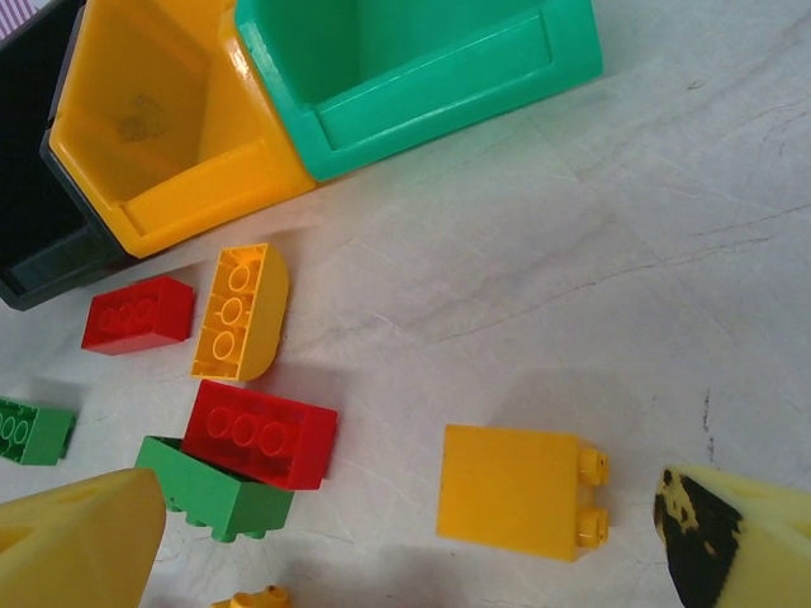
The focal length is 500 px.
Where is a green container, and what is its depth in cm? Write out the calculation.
Position in the image: (389, 95)
Edge pixels: (268, 89), (565, 89)
Size in pixels = 565 - 268 = 297 px
Real size ~ 11.5 cm
Distance = focal length * real size / size in pixels = 500 * 11.5 / 297 = 19.4 cm
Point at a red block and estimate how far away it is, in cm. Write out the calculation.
Position in the image: (271, 440)
Edge pixels: (249, 476), (269, 395)
Size in pixels = sqrt((269 - 249)**2 + (476 - 395)**2) = 83 px
Real size ~ 3.2 cm
Distance = focal length * real size / size in pixels = 500 * 3.2 / 83 = 19.3 cm
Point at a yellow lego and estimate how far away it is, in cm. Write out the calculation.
Position in the image: (516, 490)
Edge pixels: (520, 550), (531, 431)
Size in pixels = sqrt((531 - 520)**2 + (550 - 431)**2) = 120 px
Real size ~ 3.1 cm
Distance = focal length * real size / size in pixels = 500 * 3.1 / 120 = 12.9 cm
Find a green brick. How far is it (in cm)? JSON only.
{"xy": [223, 500], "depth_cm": 18.4}
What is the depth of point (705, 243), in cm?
16.0
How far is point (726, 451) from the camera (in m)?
0.141
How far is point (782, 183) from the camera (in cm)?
15.5
